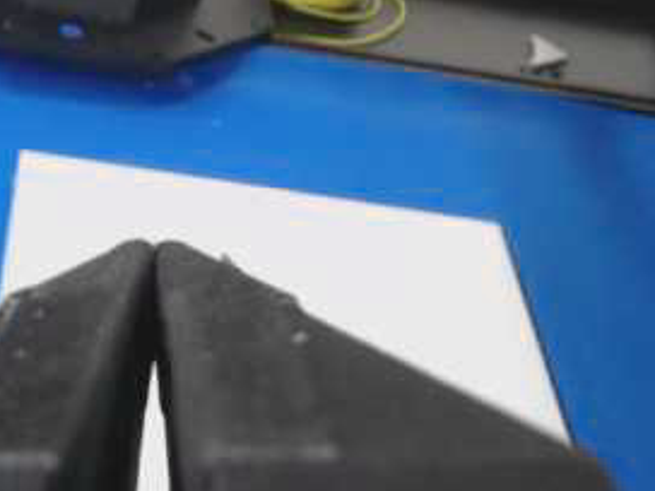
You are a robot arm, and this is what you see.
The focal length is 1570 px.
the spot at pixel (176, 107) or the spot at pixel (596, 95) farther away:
The spot at pixel (596, 95).
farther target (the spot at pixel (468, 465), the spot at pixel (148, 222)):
The spot at pixel (148, 222).
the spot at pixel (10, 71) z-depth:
75 centimetres.
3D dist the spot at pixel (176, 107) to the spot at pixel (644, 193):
24 centimetres.
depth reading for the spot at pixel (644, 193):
80 centimetres.
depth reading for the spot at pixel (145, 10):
77 centimetres.
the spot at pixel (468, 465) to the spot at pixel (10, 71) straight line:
69 centimetres.
